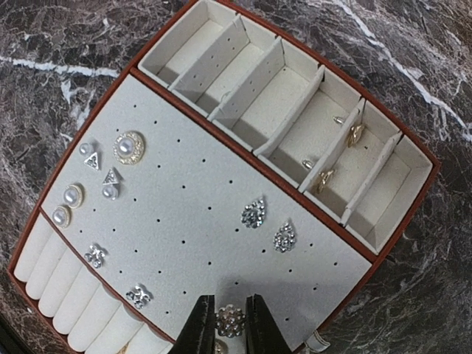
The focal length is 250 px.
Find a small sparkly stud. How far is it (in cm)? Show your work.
Location: (253, 215)
Endpoints: (253, 201), (253, 228)
Apparent size = 228 - 201 = 27 px
Physical size: about 1.1 cm
Distance from the camera = focal length * physical size / apparent size = 250 * 1.1 / 27 = 10.2 cm
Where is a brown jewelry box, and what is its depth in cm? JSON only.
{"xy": [131, 70], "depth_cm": 11.2}
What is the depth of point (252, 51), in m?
0.13
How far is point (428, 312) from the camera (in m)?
0.11
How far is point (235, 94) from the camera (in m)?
0.11
